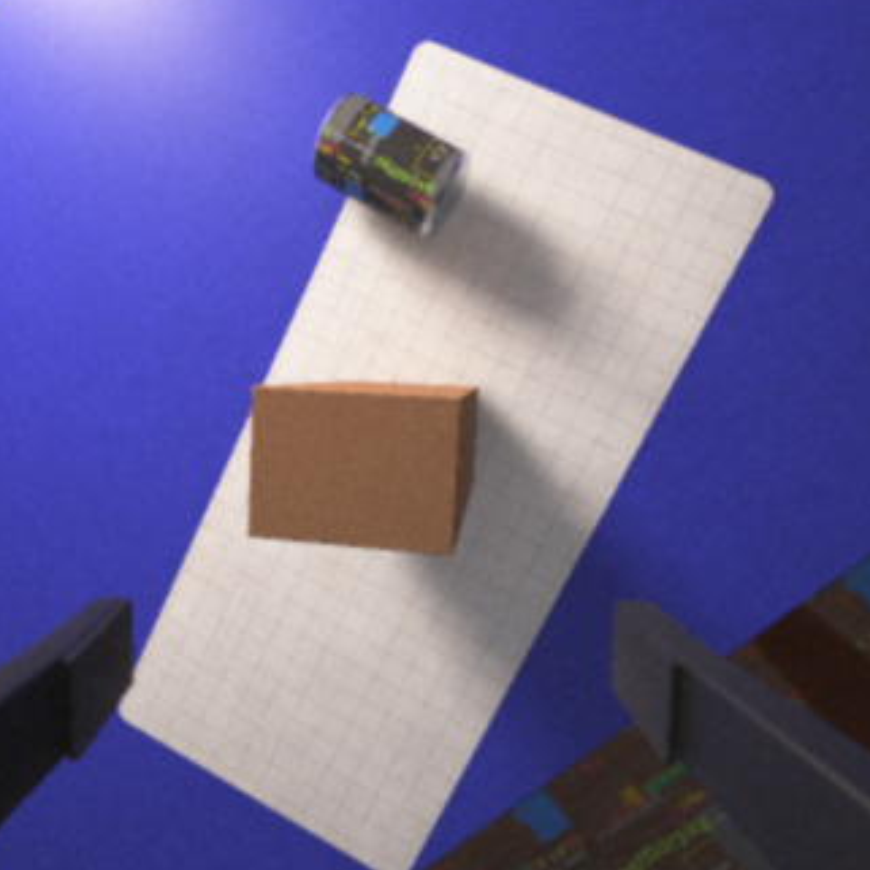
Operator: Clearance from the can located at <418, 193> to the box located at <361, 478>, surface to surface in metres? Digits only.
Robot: 0.118
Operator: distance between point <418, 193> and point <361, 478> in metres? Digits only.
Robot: 0.255
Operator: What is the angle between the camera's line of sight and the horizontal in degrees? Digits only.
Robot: 82
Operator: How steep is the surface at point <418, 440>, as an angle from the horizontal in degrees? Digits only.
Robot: 0
